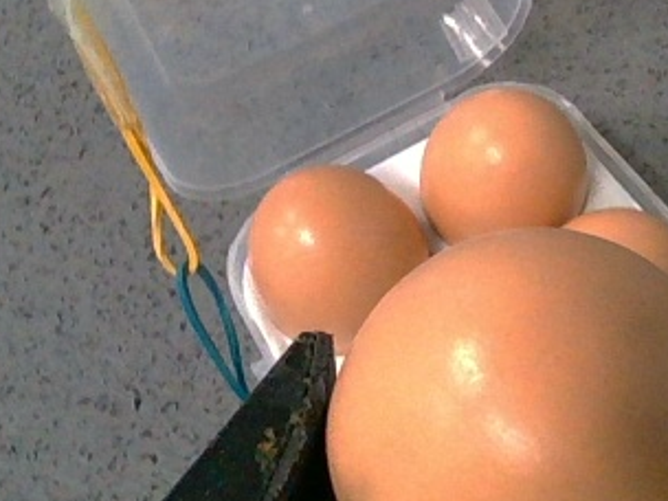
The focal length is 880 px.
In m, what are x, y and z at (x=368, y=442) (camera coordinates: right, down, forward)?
(0.003, 0.017, 0.082)

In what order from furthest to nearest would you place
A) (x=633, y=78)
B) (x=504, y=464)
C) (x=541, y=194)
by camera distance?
(x=633, y=78) > (x=541, y=194) > (x=504, y=464)

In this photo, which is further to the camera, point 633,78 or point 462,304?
point 633,78

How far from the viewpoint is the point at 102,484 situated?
0.23m

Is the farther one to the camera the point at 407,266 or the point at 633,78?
the point at 633,78

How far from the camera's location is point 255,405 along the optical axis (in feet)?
0.28

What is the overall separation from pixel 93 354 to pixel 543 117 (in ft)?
0.46

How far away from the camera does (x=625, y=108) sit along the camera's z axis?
0.872 ft

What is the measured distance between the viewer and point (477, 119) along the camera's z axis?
0.658ft

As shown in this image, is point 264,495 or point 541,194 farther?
point 541,194

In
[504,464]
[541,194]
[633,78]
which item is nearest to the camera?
[504,464]

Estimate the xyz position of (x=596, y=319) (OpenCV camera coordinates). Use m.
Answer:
(0.024, 0.006, 0.077)

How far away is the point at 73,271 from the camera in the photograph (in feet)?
0.88

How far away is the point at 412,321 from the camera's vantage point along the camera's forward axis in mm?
84

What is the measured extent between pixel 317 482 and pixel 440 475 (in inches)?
0.62

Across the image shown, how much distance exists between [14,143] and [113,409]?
10.7 centimetres

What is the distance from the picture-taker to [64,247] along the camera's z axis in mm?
273

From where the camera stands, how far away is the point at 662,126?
0.26 metres

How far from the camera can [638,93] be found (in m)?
0.27

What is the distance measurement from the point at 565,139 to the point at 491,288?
0.13 metres

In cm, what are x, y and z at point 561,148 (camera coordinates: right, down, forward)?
(5.3, -2.4, 19.8)
